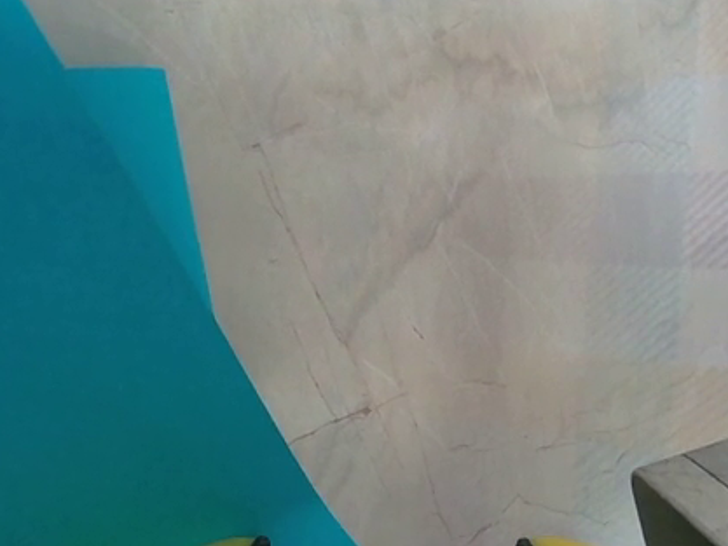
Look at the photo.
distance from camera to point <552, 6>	203 millimeters.
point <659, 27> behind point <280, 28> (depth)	169 millimeters.
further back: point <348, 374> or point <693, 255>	Point <693, 255>.
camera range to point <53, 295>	83 millimeters.
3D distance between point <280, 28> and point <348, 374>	64 millimeters.
